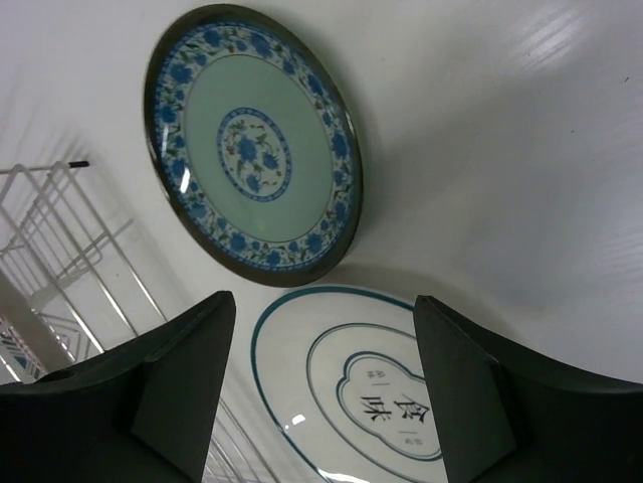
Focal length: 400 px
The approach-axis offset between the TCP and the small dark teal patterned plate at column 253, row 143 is 10.8 cm.
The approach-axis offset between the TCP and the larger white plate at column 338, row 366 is 3.2 cm.
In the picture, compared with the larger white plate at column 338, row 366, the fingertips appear higher.
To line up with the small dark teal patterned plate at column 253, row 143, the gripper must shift left.
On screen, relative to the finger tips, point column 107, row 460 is lower.
